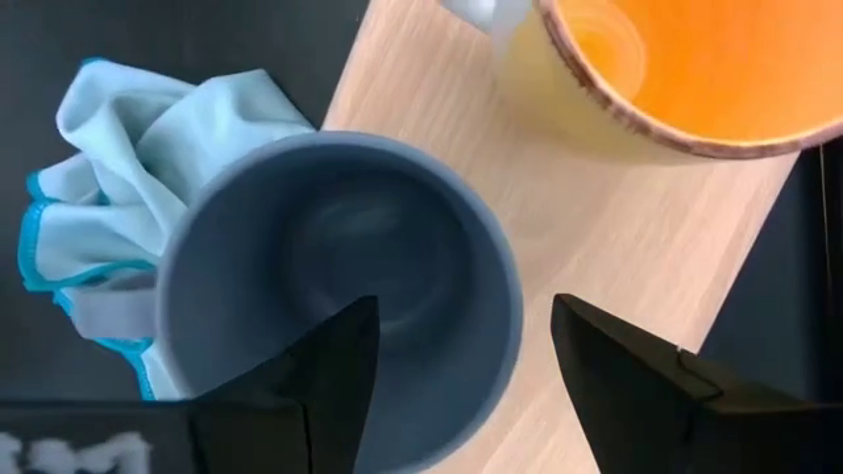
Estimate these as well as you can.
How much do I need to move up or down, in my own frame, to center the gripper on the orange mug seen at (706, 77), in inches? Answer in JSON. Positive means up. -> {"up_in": 2.2}
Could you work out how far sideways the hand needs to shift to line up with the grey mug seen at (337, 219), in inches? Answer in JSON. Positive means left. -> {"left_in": 1.7}
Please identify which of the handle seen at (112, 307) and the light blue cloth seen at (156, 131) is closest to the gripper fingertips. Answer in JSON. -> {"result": "handle"}
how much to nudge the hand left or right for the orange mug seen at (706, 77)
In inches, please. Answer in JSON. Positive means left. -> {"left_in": -3.2}
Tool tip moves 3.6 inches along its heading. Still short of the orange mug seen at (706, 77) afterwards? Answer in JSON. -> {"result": false}
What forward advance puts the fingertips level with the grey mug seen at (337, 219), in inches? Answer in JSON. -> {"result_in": 2.5}
